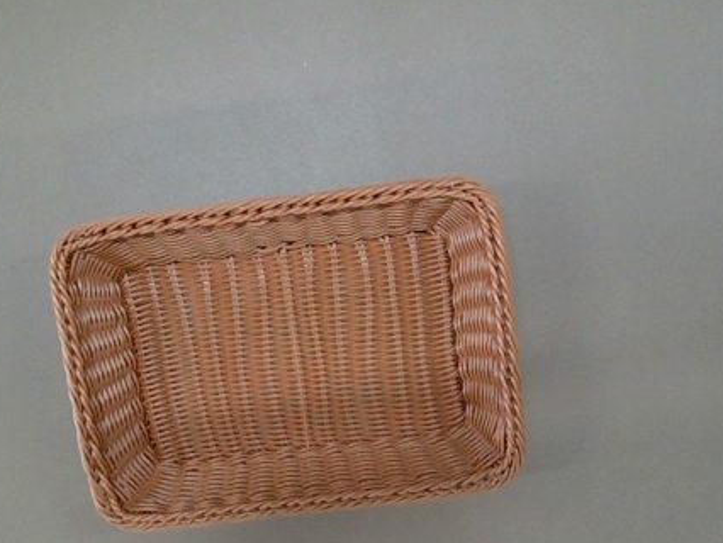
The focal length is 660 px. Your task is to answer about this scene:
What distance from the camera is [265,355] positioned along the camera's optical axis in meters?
0.550

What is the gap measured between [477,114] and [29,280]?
39.9cm

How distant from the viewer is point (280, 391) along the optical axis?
552 mm

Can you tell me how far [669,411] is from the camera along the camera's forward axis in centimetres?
56.9

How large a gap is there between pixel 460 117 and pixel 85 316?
34.0cm

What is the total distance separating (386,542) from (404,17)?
0.442m

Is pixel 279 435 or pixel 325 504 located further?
pixel 279 435

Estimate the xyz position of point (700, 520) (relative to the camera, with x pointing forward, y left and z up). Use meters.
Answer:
(0.574, -0.299, -0.220)

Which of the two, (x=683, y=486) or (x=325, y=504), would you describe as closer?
(x=325, y=504)

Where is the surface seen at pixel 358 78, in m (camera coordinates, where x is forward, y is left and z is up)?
(0.549, 0.003, 0.156)

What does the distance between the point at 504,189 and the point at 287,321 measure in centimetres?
21.1

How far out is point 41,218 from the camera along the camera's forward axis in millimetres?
542

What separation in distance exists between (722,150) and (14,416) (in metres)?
0.639

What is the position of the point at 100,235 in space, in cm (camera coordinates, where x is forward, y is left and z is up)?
(48.7, 19.5, 2.7)

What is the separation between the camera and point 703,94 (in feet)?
1.836

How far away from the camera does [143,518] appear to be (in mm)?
495

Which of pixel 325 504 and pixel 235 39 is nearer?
pixel 325 504

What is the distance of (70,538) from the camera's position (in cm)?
55.2

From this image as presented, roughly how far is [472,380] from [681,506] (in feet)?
0.734

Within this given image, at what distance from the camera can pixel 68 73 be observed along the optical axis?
0.539 m

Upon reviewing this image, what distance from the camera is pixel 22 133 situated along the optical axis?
1.769 feet
